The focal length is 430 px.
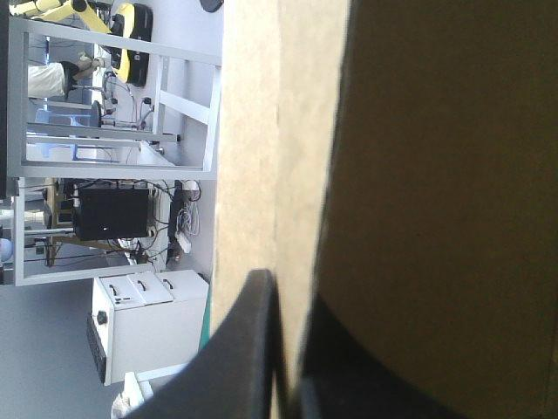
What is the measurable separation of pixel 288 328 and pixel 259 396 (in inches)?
1.05

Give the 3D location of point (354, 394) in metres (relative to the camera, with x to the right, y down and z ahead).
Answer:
(0.011, 0.030, 0.063)

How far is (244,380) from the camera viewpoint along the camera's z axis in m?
0.069

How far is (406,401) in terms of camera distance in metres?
0.061

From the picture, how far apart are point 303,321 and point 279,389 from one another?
0.046 feet

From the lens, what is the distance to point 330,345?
0.079 metres

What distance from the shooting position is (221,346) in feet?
0.262

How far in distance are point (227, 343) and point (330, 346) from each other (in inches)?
0.75

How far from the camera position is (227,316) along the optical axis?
9.1cm

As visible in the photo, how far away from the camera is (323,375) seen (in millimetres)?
69

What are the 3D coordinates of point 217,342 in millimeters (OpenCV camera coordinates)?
(-11, 29, 81)

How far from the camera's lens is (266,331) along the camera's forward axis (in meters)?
0.086

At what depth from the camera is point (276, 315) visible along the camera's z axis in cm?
9.8

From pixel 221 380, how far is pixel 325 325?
1.02 inches

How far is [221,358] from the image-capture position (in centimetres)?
7.6

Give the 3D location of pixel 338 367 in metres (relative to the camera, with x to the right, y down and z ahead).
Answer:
(0.010, 0.030, 0.072)
